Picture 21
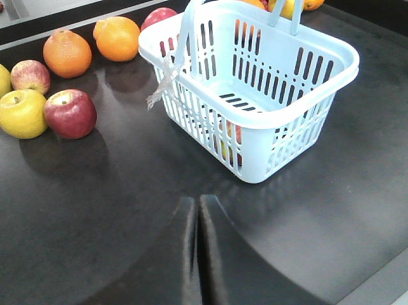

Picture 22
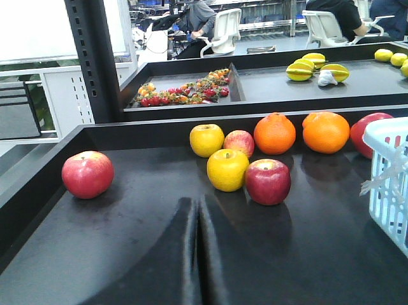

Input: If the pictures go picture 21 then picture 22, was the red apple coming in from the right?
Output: no
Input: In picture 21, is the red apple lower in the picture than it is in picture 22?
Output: no
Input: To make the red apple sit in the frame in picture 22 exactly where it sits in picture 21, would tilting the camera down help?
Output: yes
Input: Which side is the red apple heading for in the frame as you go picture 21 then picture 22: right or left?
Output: right
